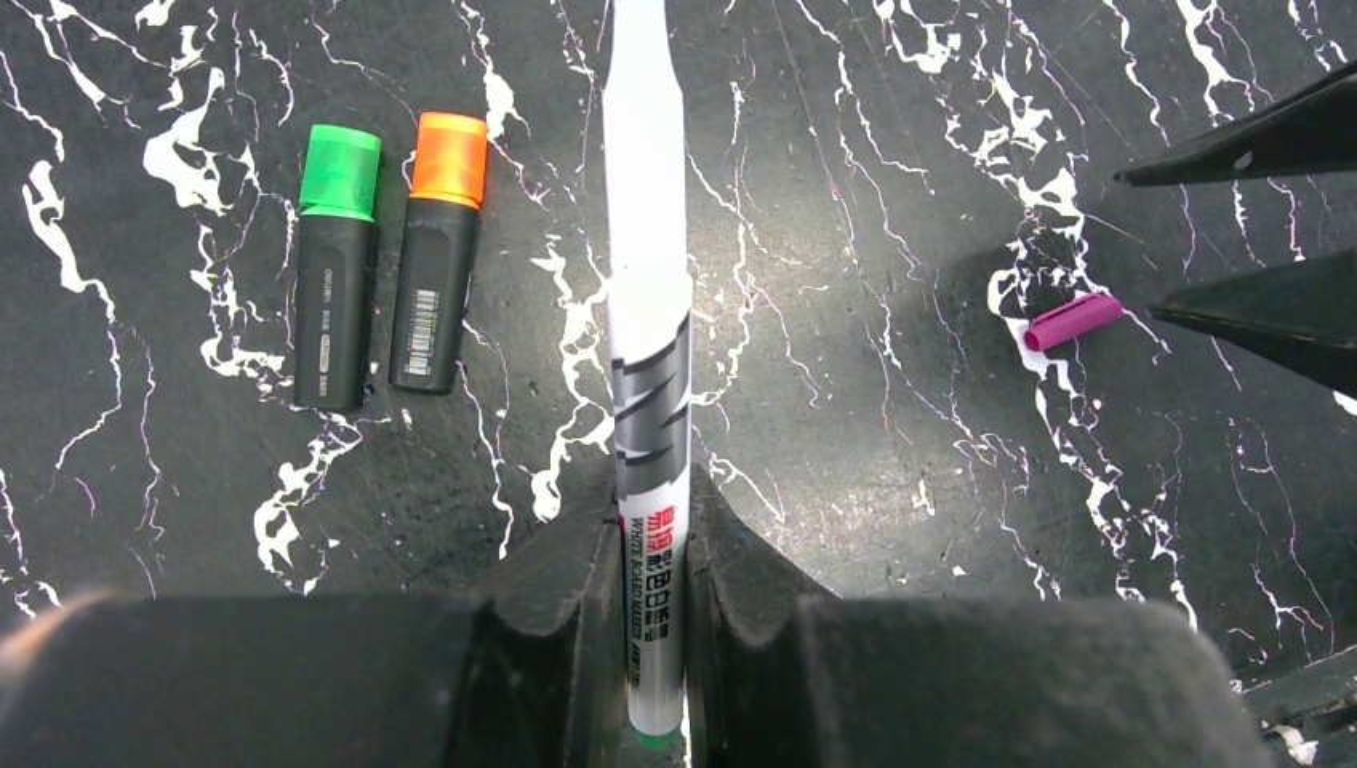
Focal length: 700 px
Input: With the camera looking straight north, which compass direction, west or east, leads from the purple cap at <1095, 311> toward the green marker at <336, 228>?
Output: west
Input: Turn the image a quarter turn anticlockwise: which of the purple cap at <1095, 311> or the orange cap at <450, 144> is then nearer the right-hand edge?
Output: the purple cap
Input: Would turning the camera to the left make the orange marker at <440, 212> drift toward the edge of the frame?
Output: no
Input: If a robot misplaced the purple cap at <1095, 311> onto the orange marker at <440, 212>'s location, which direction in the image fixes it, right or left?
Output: right
